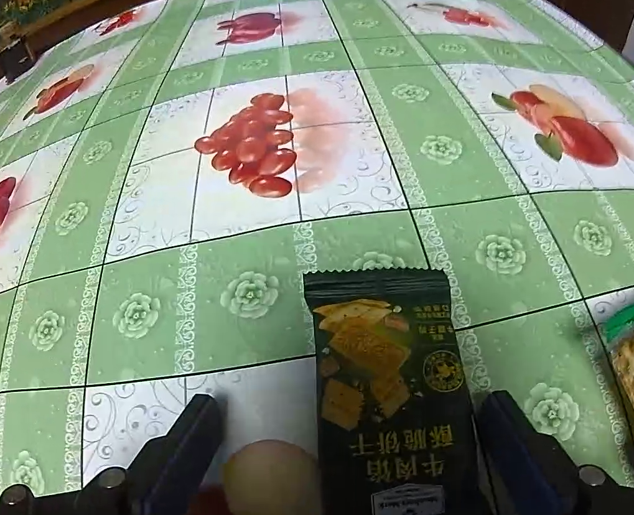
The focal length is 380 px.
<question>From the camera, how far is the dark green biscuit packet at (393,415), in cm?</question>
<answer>10 cm</answer>
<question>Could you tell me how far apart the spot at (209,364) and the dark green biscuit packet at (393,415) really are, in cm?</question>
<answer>7 cm</answer>
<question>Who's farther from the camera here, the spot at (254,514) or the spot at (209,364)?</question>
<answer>the spot at (209,364)</answer>
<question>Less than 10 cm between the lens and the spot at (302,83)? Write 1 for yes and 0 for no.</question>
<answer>0</answer>
